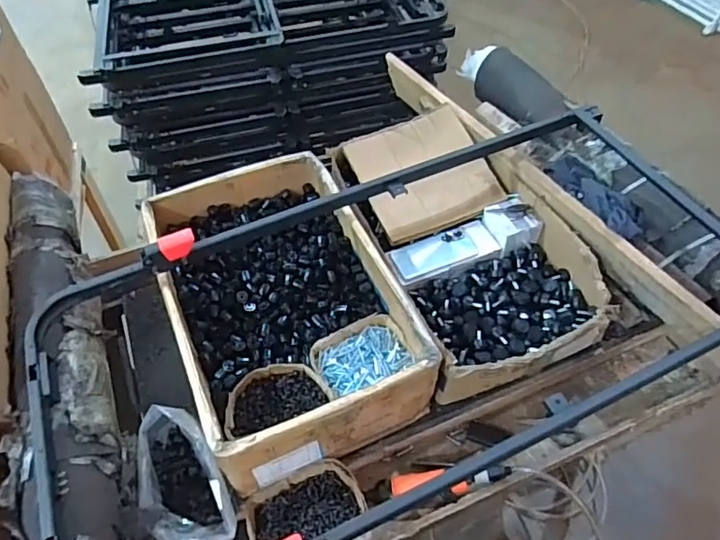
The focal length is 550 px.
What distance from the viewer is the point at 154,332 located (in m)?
1.101

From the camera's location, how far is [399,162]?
113.3 cm

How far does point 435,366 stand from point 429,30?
4.027 ft

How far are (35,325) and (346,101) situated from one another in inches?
47.86

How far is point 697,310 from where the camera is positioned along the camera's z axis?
871 mm

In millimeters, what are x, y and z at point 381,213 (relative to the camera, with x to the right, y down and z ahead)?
(40, -113, 1073)

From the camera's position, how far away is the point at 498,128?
1.235 metres

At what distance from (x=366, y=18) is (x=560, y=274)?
63.45 inches

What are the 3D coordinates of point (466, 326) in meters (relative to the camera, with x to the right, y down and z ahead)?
(0.184, 0.097, 0.971)

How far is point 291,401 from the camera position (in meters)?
0.896

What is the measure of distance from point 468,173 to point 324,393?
526 millimetres

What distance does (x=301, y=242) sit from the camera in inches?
42.50

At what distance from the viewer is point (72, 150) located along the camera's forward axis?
4.481 ft

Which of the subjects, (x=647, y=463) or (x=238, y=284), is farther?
(x=647, y=463)

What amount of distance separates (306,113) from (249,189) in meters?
0.749

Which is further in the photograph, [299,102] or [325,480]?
[299,102]

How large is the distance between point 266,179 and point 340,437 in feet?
1.741

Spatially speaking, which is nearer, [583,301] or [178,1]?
[583,301]

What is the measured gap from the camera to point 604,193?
1.022 m

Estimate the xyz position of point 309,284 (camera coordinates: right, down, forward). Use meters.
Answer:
(-0.094, 0.024, 1.017)

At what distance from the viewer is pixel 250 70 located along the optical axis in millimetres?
1604

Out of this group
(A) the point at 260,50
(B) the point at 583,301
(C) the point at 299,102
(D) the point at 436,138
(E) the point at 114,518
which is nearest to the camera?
(E) the point at 114,518

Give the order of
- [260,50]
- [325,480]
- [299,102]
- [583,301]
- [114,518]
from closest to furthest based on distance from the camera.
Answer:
[114,518], [325,480], [583,301], [260,50], [299,102]
